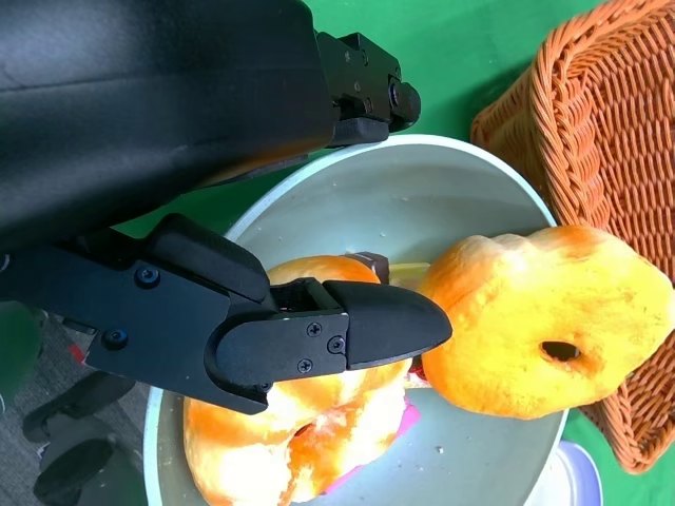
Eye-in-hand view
Prompt: Along the camera's optical axis, how much farther is pixel [630, 201] than pixel [471, 66]?
A. 10 centimetres
B. 6 centimetres
Response: B.

Prompt: Tell me how far into the scene pixel [225, 298] sits, measured from the camera.
A. 5 centimetres
B. 20 centimetres
C. 39 centimetres
D. 10 centimetres
Response: D.

Prompt: What's nearer the camera in this picture, pixel [379, 109] or pixel [153, 45]?
A. pixel [153, 45]
B. pixel [379, 109]
Response: A.

Prompt: Is the camera more than 6 centimetres away from pixel [246, 45]?
A. No
B. Yes
Response: B.

Prompt: Estimate the camera's range to pixel [457, 175].
A. 20 centimetres
B. 9 centimetres
Response: A.

Prompt: Any idea how far pixel [457, 175] is from pixel [225, 298]?
A. 24 centimetres
B. 14 centimetres
Response: B.

Prompt: Work out how far pixel [630, 201] is from pixel [153, 45].
A. 74 centimetres
B. 270 centimetres
C. 141 centimetres
D. 39 centimetres
Response: D.

